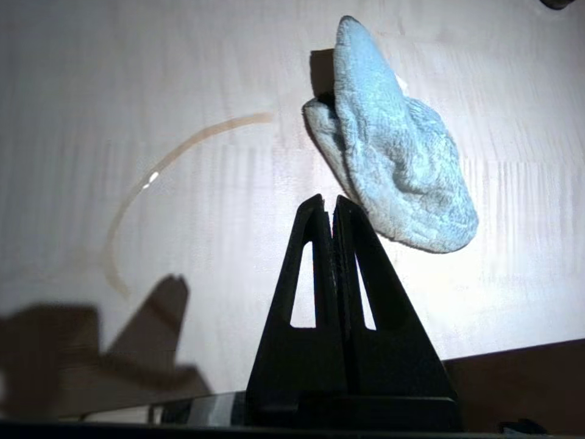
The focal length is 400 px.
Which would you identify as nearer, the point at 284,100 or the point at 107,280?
the point at 107,280

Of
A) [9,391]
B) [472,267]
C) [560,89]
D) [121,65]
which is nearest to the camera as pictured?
[9,391]

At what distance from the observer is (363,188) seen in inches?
13.39

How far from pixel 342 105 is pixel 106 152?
18.7cm

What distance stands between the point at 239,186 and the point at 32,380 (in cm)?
19.8

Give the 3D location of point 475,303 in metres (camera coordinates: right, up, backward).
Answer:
(0.184, -0.085, -0.394)

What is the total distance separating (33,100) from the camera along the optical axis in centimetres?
28.3

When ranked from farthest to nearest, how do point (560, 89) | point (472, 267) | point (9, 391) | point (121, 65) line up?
point (560, 89) → point (472, 267) → point (121, 65) → point (9, 391)

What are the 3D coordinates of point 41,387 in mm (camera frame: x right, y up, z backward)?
(-168, -112, -261)

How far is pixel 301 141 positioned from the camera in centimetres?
35.2

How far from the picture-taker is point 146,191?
0.301 metres

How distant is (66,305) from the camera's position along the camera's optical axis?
273mm

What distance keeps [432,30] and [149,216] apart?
0.350 meters

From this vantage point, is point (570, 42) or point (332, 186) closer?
point (332, 186)

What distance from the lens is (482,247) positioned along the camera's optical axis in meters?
0.407

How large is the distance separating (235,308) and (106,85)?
19.7 cm

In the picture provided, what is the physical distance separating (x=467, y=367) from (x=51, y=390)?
351 millimetres

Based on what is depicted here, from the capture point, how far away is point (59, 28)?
29.7cm

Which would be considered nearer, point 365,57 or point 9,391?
point 9,391

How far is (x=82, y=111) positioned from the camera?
0.293 m

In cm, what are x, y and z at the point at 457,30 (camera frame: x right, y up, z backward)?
(18.2, 20.8, -43.7)

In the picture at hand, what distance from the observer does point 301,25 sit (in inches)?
14.50

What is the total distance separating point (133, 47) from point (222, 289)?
20.4cm
